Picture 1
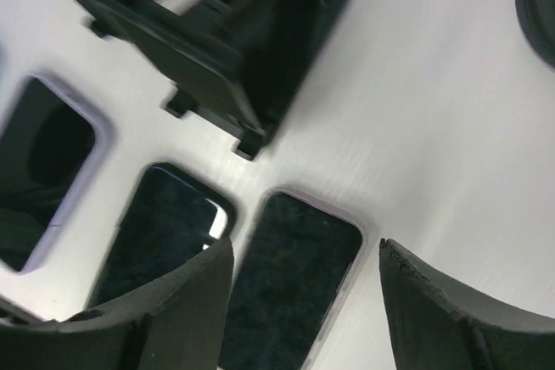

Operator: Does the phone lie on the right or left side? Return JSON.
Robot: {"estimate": "left"}
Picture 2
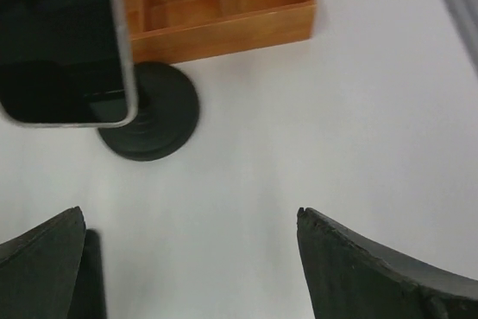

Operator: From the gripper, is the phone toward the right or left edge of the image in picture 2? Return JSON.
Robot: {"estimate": "left"}
